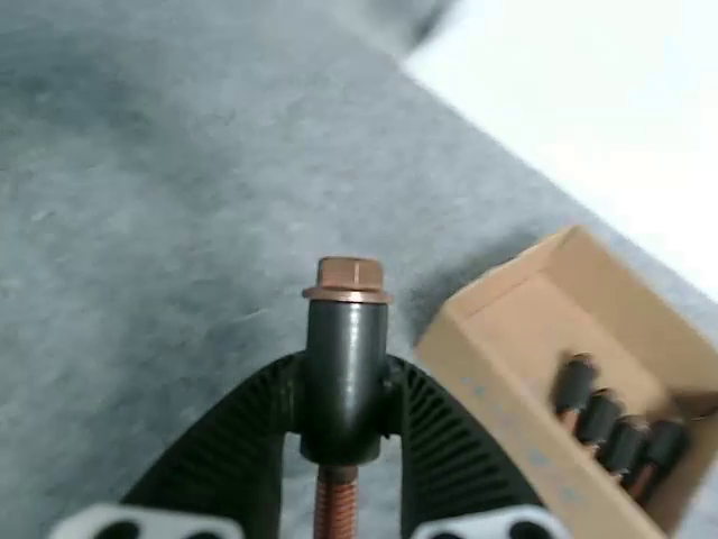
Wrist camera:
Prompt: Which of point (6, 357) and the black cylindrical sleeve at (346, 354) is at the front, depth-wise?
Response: The black cylindrical sleeve at (346, 354).

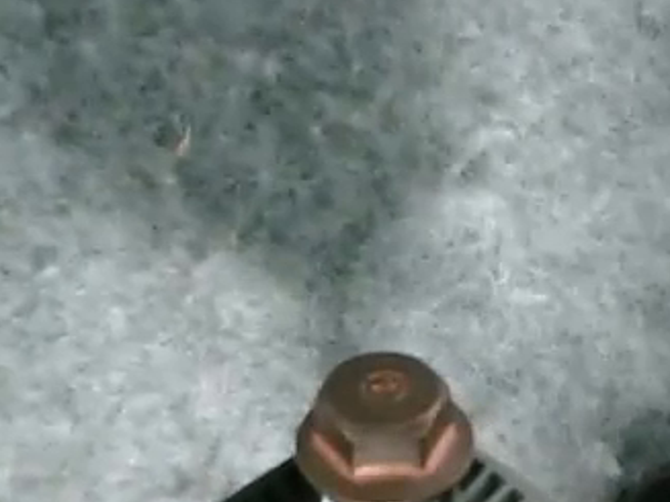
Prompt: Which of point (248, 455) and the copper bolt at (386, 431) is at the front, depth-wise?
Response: The copper bolt at (386, 431).

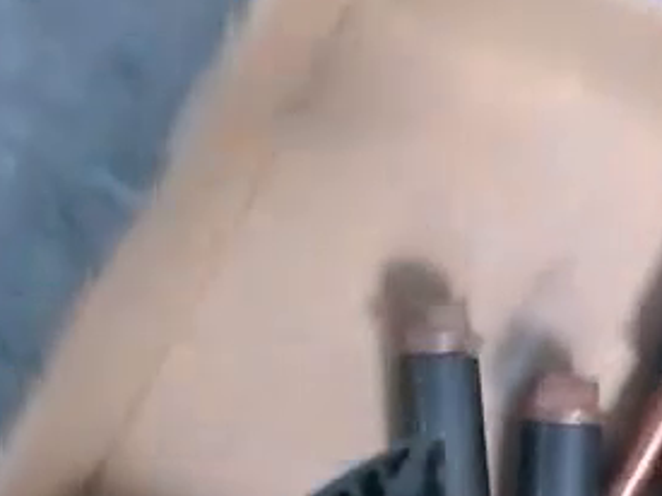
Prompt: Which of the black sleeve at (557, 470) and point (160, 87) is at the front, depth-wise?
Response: The black sleeve at (557, 470).

